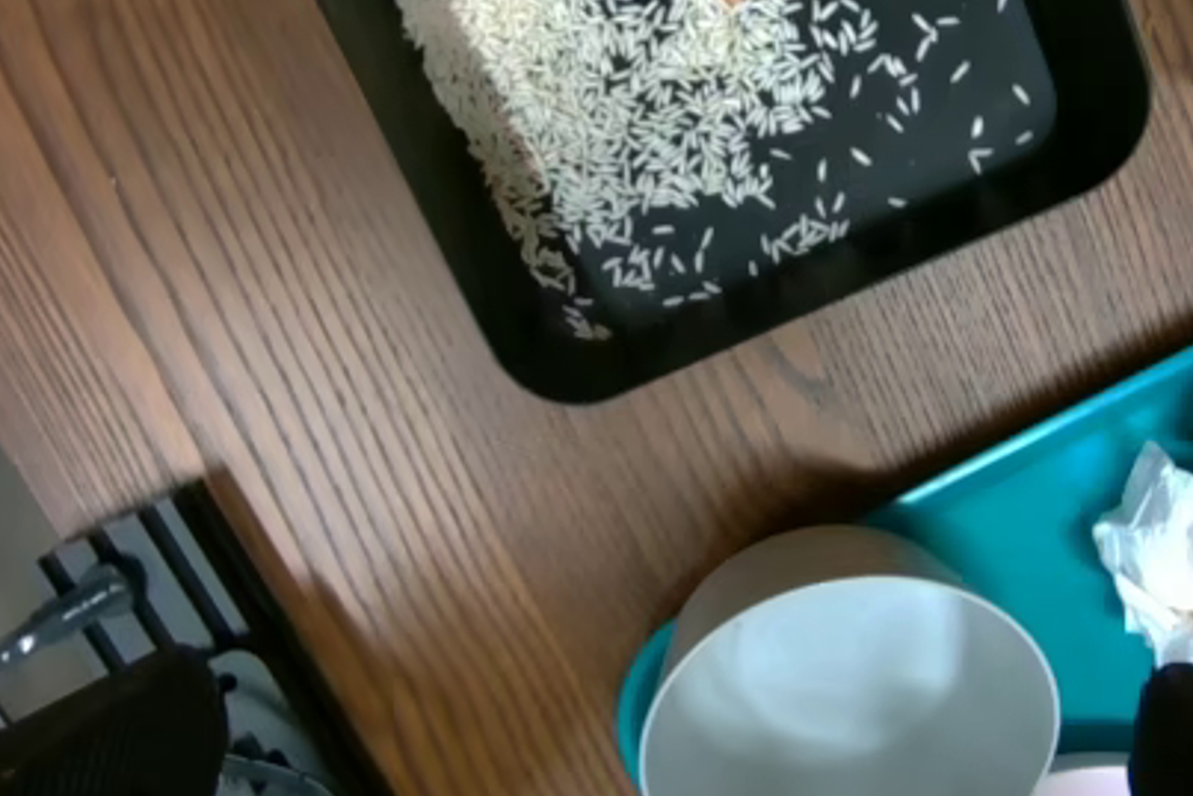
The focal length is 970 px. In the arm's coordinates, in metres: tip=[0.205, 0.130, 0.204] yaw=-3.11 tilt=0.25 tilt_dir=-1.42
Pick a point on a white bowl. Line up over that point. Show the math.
White bowl: pixel (851, 723)
Where the gripper would land: (696, 337)
Gap right in the picture ≈ 0.054 m
Gap up in the picture ≈ -0.135 m
Picture right, in the arm's axes = (cos(yaw), sin(yaw)) = (cos(-3.11), sin(-3.11)) = (-1.000, -0.032)
Picture up, in the arm's axes = (-sin(yaw), cos(yaw)) = (0.032, -1.000)
Move = gap right × picture right + gap up × picture up = 0.054 × (-1.000, -0.032) + (-0.135) × (0.032, -1.000) = (-0.058, 0.133) m
New position = tip + move = (0.205, 0.130) + (-0.058, 0.133) = (0.147, 0.263) m
Length of the move = √((-0.058)² + 0.133²) = 0.145 m
Lined up before the move (within 0.02 m)? 0.145 ≥ 0.02, so no
